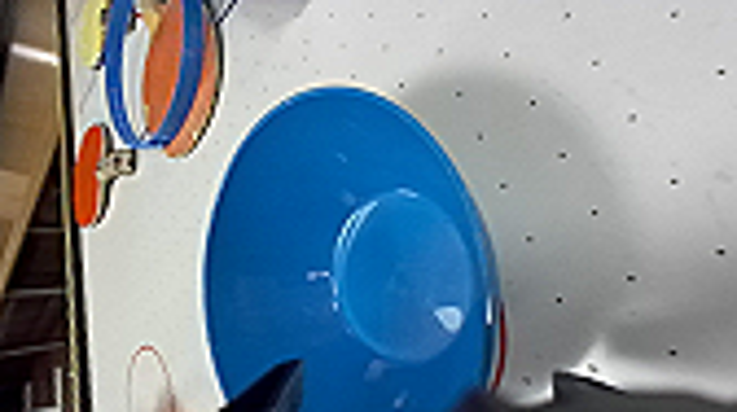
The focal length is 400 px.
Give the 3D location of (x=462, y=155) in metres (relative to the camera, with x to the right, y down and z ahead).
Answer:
(0.045, -0.024, 0.187)

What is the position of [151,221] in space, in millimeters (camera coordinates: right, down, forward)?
(-246, 18, 450)

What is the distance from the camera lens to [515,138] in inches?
6.71

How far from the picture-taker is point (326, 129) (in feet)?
0.60

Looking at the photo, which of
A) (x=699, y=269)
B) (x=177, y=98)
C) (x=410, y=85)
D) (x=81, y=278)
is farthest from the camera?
(x=81, y=278)

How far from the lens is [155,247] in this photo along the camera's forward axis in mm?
438

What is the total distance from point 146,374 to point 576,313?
1.491ft

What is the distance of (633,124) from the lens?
0.464 ft

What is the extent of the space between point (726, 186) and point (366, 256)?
6.02 inches

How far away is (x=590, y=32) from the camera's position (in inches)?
6.01

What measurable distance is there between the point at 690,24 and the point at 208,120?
348 millimetres

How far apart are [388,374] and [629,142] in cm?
14.8

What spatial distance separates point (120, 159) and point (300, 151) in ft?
1.34

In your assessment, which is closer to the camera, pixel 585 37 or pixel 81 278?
pixel 585 37

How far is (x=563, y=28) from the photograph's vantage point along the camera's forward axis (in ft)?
0.52

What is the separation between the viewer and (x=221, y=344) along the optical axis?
205 millimetres

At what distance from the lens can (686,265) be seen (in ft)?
0.42

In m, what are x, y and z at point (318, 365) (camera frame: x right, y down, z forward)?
(-0.026, 0.085, 0.211)

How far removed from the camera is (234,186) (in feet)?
0.68

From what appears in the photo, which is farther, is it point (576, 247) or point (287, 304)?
point (287, 304)

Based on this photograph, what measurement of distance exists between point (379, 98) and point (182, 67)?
285 millimetres

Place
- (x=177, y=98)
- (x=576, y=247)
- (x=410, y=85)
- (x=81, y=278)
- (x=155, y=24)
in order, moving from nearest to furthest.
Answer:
(x=576, y=247), (x=410, y=85), (x=177, y=98), (x=155, y=24), (x=81, y=278)

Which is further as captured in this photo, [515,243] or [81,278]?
[81,278]
